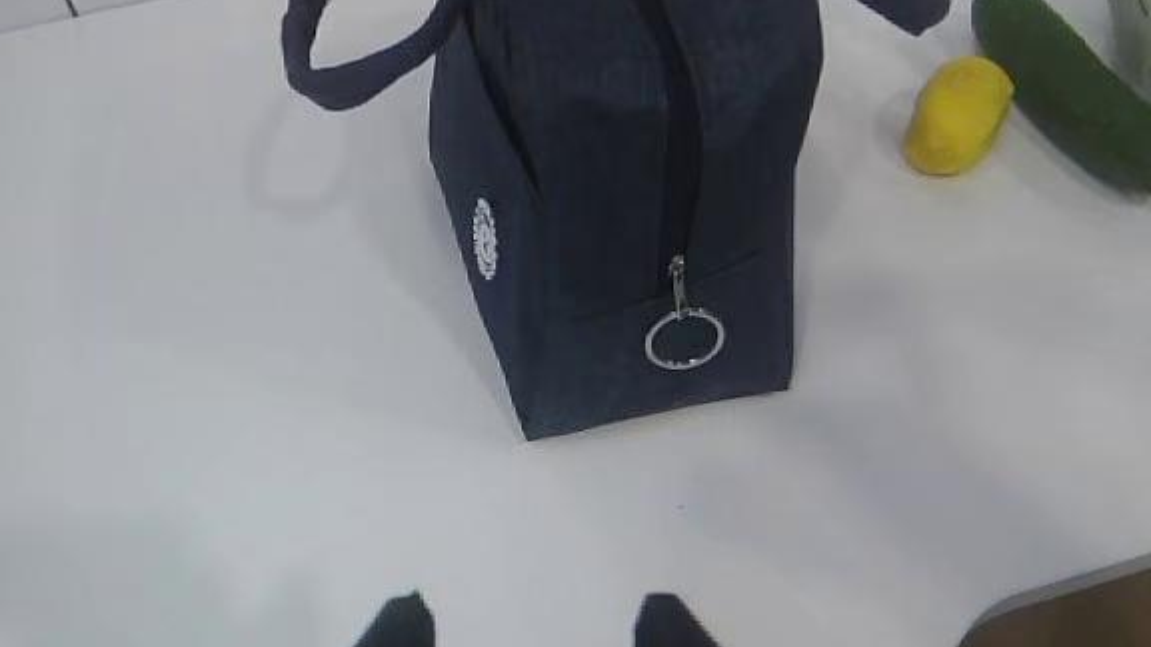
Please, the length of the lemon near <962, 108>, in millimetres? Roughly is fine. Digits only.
59
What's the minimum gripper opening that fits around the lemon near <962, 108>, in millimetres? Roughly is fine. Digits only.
40
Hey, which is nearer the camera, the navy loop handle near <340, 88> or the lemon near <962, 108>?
navy loop handle
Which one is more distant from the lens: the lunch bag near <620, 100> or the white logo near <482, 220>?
white logo
